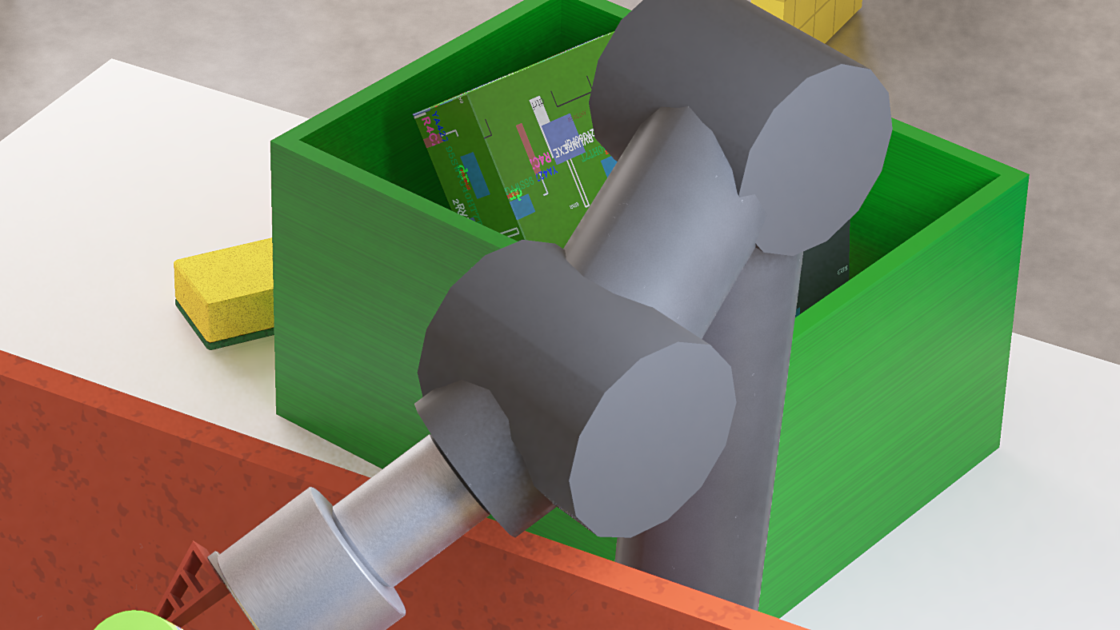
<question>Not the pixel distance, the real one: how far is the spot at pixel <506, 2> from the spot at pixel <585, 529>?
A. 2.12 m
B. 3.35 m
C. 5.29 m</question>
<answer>A</answer>
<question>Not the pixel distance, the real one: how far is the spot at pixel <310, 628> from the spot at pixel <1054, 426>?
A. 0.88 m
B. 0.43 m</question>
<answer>A</answer>
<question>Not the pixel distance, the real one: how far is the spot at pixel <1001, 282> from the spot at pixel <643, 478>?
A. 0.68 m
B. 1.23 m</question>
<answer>A</answer>
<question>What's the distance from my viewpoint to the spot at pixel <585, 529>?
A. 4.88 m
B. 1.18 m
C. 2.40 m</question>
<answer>C</answer>
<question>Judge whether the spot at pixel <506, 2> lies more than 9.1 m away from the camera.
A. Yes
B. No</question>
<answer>B</answer>
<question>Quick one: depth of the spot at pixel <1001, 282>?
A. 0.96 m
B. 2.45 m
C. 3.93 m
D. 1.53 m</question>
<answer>B</answer>
